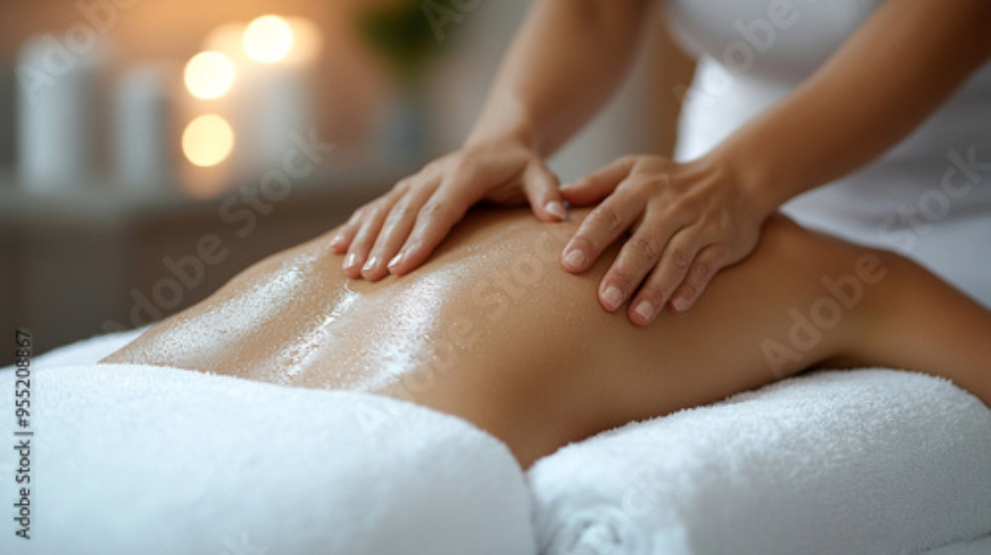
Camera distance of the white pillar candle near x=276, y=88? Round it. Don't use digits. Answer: One hundred sixty-nine centimetres.
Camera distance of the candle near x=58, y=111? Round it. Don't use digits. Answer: One hundred fifty-one centimetres.
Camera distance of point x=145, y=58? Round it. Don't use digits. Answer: One hundred sixty-six centimetres.
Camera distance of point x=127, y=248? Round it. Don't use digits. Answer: One hundred forty-six centimetres.
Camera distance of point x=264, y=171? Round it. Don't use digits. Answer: One hundred sixty-four centimetres.
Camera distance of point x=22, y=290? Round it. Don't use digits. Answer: One hundred forty-five centimetres.
